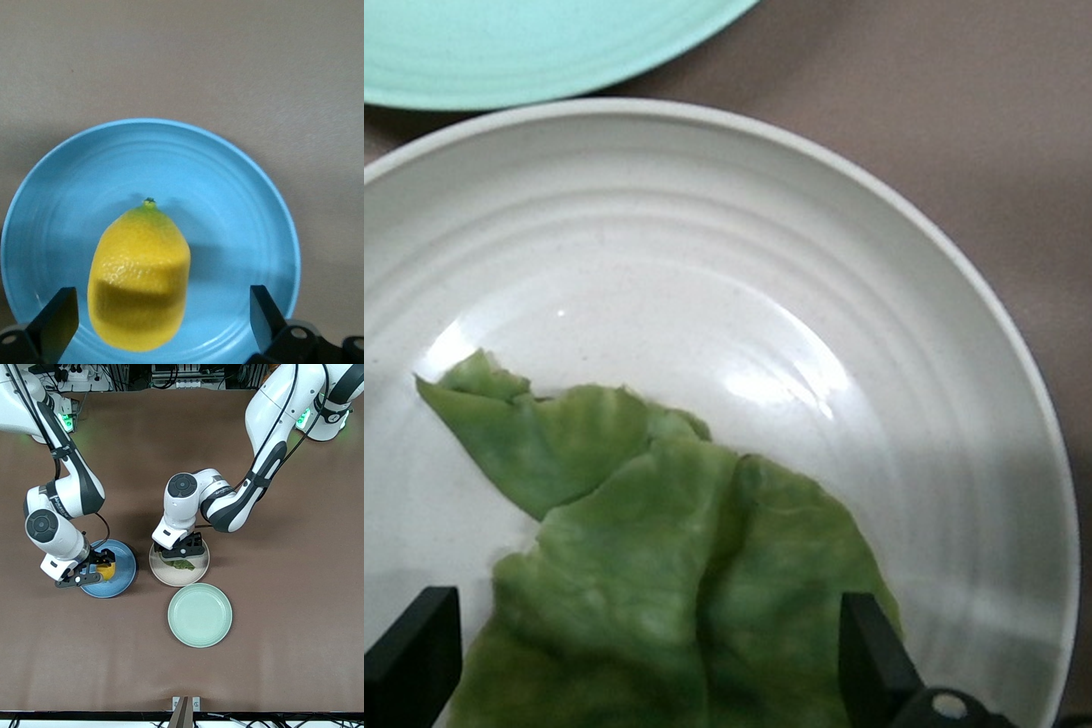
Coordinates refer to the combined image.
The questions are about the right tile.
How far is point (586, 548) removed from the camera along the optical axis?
0.148 m

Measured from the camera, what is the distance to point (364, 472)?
15.2cm

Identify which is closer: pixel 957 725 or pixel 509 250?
pixel 957 725

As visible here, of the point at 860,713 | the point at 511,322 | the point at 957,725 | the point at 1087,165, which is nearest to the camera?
the point at 957,725

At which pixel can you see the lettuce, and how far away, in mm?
(673, 621), 141 mm

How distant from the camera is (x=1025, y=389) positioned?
155 mm

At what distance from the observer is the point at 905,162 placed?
0.580ft

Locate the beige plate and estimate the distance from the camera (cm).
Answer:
(653,273), 16.0 cm

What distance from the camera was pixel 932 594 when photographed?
166 mm

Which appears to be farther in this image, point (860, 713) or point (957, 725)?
point (860, 713)

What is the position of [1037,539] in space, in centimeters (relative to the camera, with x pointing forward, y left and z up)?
(15.8, -6.9, -4.0)

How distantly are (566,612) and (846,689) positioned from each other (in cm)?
6.1

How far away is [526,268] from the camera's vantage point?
0.156 metres

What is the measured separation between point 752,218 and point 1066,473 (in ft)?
0.291

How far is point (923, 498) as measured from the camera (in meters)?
0.167

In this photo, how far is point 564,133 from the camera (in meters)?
0.143

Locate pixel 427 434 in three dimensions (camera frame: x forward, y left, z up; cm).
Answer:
(15.6, 6.9, -1.6)

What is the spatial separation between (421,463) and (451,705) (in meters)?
0.053

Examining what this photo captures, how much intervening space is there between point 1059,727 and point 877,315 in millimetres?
89
